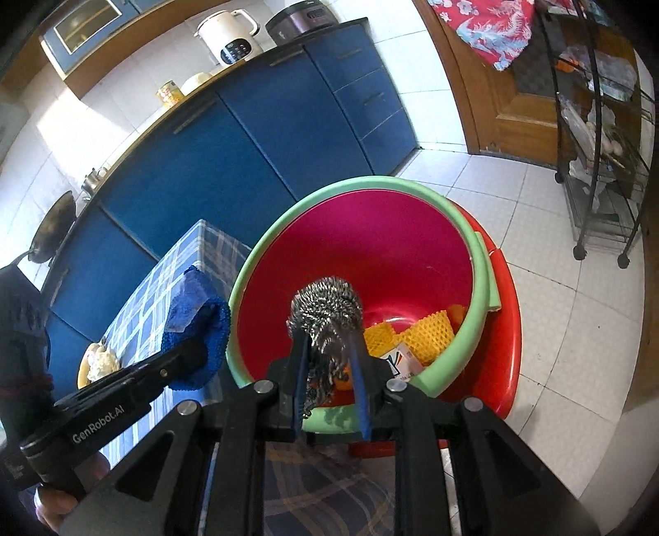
the surface at (x=519, y=124) z-depth:
0.683 m
the surface at (x=497, y=89) or the surface at (x=252, y=483) nearer camera:
the surface at (x=252, y=483)
the surface at (x=466, y=179) camera distance:
0.922 m
the surface at (x=290, y=114) distance to camera:
0.733 m
distance from camera to the surface at (x=209, y=431):
0.062 m
the surface at (x=494, y=356) depth:
0.155 m
